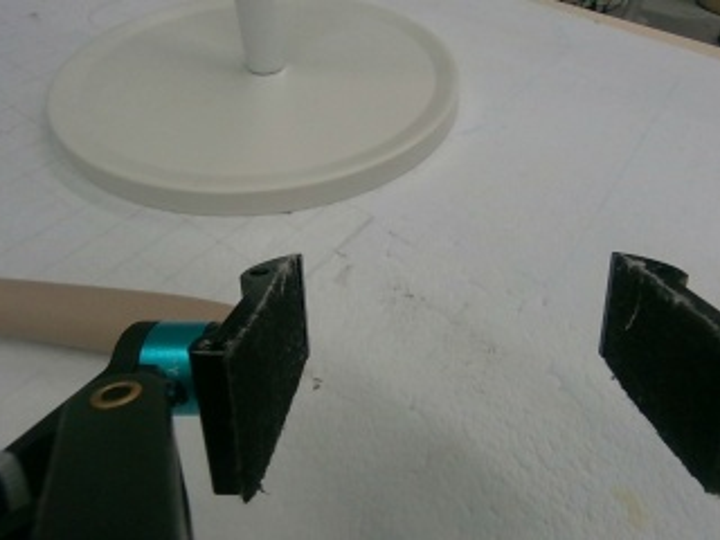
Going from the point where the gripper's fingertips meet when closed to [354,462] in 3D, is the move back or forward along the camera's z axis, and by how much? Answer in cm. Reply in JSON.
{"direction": "forward", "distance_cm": 2.7}

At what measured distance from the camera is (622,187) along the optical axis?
213mm

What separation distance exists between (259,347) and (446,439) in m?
0.081

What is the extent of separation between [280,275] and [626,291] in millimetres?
66

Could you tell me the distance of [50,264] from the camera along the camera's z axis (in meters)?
0.191

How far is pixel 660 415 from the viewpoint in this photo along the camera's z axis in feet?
0.260

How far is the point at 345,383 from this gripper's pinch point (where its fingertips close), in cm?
5.7

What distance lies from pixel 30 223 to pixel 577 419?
215mm

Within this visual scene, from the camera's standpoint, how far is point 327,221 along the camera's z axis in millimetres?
202

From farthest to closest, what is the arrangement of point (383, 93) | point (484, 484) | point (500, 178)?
point (383, 93) → point (500, 178) → point (484, 484)

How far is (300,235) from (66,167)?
0.116 metres

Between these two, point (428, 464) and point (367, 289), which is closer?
point (428, 464)

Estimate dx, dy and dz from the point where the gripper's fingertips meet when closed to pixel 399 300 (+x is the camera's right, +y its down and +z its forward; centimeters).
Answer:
(-0.5, 0.4, 6.4)

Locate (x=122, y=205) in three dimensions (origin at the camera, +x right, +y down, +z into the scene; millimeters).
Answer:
(-98, -27, 212)

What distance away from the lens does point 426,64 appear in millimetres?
268

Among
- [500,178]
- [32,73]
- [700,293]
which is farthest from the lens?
[32,73]

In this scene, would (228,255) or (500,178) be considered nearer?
(228,255)

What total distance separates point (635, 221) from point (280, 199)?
150 mm

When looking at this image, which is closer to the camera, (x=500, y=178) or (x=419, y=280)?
(x=419, y=280)

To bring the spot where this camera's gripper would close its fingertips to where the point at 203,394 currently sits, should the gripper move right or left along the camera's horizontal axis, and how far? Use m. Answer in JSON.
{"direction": "left", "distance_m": 0.041}

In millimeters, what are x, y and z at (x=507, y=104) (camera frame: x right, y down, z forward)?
(81, -90, 260)

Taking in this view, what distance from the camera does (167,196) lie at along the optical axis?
20.4cm

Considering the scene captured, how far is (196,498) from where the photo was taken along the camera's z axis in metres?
0.134

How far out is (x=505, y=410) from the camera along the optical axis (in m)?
0.146

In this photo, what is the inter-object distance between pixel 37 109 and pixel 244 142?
0.122 m

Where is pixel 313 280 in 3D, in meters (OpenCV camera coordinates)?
(-0.016, 0.004, 0.182)

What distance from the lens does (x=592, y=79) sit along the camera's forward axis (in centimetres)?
27.8
